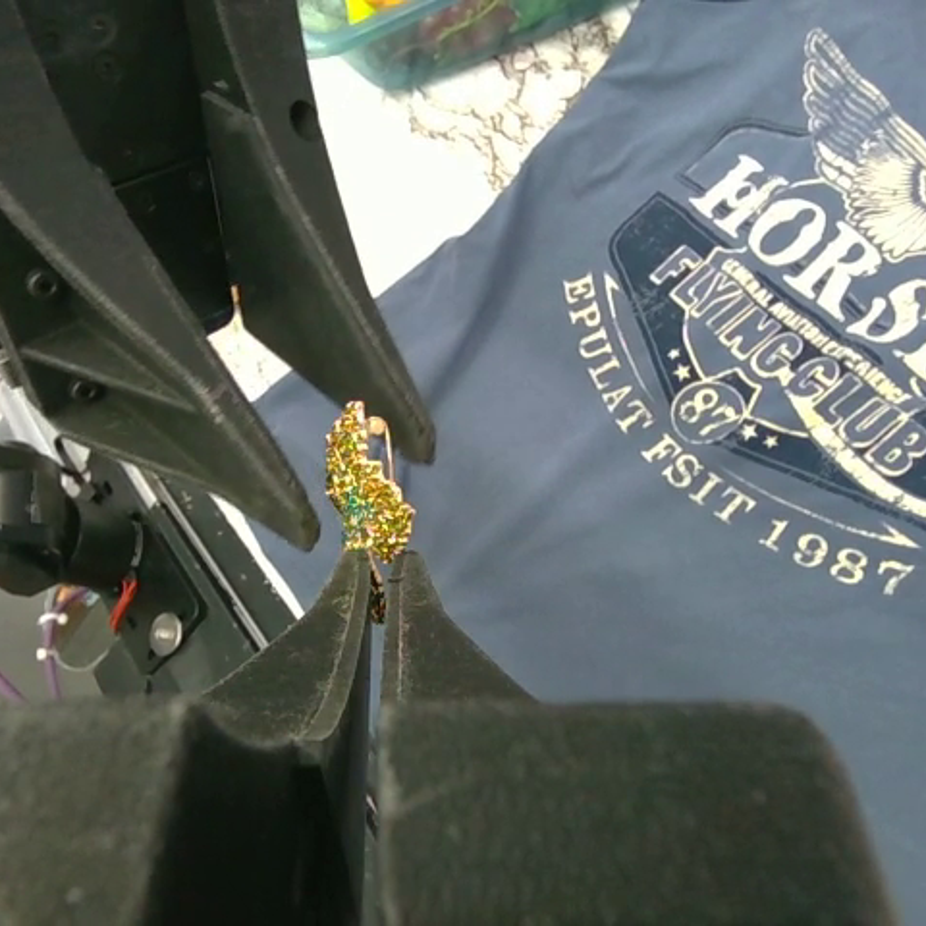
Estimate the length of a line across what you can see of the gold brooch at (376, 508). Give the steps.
Real size ≈ 1.2 cm
Opposite edges: (343, 519), (404, 500)
Size in the image = √((404 − 343)² + (519 − 500)²) = 64 px
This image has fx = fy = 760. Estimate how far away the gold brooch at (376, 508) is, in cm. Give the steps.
Depth = focal length × real size / size in the image = 760 × 1.2 / 64 = 14.2 cm
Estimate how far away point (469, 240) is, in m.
0.470
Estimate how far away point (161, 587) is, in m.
0.553
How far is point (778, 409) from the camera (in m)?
0.370
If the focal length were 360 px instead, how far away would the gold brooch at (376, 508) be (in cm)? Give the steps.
Depth = focal length × real size / size in the image = 360 × 1.2 / 64 = 6.8 cm
